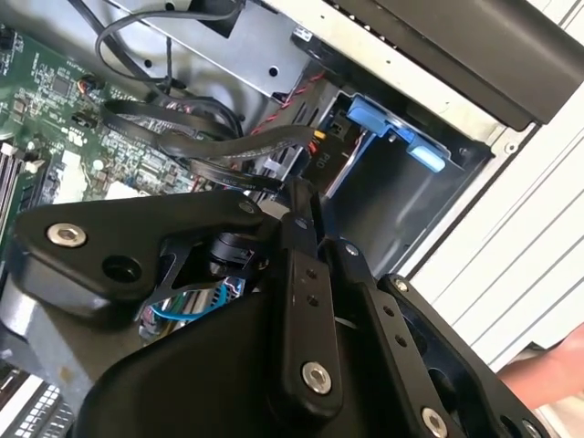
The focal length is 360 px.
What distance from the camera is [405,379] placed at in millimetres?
73

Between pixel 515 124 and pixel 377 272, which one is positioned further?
pixel 377 272

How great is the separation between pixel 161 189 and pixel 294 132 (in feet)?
0.639

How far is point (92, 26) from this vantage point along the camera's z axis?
0.855ft

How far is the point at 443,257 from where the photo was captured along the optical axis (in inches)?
14.21

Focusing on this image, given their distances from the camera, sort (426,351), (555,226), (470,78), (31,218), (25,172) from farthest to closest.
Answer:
(555,226), (25,172), (470,78), (426,351), (31,218)

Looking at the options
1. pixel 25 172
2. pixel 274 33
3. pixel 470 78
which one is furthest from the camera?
pixel 25 172

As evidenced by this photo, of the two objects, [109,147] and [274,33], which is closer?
[274,33]

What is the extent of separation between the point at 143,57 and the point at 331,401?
0.955 ft

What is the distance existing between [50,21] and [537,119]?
1.060 feet

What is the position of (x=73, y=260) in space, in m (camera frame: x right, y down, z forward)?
(-0.040, 0.008, 0.066)

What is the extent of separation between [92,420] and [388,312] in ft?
0.230

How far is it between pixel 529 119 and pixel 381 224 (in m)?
0.097

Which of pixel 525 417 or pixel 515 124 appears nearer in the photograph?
pixel 525 417

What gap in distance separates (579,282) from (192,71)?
43.2 cm

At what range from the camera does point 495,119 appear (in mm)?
139

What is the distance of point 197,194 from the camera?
0.106m

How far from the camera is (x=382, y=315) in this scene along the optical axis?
0.091m

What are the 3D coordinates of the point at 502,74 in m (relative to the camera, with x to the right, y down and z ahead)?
(0.078, -0.053, 0.132)

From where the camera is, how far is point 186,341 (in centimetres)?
6.9

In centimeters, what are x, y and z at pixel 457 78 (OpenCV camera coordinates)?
(6.2, -5.2, 13.3)

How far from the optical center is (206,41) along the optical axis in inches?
7.51

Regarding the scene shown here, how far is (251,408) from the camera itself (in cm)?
6.3
